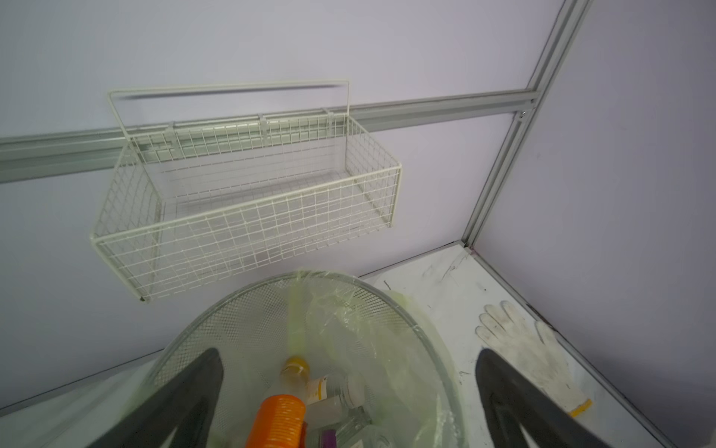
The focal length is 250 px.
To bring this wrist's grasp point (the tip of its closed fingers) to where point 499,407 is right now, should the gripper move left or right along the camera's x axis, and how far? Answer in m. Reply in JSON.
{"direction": "right", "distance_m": 0.049}

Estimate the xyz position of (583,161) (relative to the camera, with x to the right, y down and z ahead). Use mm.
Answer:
(455, -107, 492)

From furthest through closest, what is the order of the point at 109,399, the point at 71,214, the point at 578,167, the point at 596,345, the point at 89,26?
the point at 596,345
the point at 578,167
the point at 109,399
the point at 71,214
the point at 89,26

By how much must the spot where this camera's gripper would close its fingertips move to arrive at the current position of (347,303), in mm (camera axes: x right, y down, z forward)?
(-3, 39, 199)

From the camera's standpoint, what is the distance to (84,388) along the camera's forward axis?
17.44 inches

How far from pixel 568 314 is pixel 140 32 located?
0.876 m

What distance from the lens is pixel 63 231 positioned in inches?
12.55

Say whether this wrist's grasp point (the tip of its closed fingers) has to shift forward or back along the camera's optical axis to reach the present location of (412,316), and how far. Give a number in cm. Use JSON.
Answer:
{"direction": "forward", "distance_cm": 16.5}

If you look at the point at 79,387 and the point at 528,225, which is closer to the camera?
the point at 79,387

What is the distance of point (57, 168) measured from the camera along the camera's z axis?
0.887 feet

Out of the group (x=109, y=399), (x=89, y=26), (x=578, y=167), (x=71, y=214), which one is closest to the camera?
(x=89, y=26)

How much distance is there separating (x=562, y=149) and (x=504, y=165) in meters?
0.117

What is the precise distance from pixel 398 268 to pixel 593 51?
548 mm

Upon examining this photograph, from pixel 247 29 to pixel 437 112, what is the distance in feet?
1.058

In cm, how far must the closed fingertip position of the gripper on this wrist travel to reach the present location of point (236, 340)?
24.0

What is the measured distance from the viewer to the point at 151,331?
471 millimetres

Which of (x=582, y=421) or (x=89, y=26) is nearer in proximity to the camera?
(x=89, y=26)

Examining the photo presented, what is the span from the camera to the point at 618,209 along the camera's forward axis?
18.21 inches

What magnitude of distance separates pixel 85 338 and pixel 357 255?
507mm

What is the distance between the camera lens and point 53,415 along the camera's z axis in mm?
412

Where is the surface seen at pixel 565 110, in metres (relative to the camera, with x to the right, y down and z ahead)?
(0.425, -0.202, 0.497)

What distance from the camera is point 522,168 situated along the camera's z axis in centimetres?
59.9

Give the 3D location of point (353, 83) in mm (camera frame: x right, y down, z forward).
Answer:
(4, -186, 367)

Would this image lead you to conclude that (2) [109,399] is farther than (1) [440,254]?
No

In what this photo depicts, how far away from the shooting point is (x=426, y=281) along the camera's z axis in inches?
25.54

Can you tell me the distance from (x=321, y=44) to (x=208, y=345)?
350 mm

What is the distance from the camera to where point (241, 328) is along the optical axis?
283 millimetres
